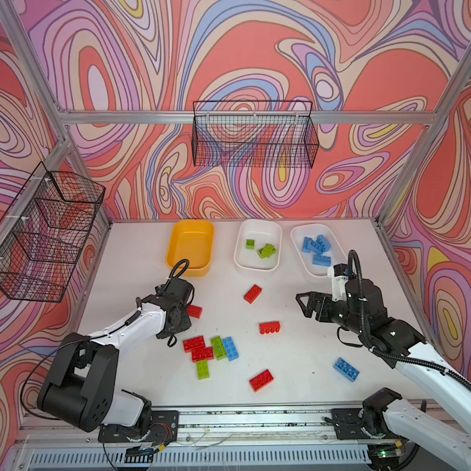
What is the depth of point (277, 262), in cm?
102.4
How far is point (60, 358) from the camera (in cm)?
44.8
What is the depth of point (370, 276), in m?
1.069
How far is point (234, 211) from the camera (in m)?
1.266
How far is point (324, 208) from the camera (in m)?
1.257
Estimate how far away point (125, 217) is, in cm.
127.4
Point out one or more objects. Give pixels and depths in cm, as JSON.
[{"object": "blue lego brick", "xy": [319, 247], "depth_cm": 111.6}, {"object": "blue lego brick", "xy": [308, 245], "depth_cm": 111.4}, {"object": "small green lego brick", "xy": [269, 250], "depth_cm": 108.9}, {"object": "blue lego brick", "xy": [320, 260], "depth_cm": 108.5}, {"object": "red lego brick on side", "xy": [264, 327], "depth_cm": 90.0}, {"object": "green lego brick cluster", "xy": [219, 350], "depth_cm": 86.2}]
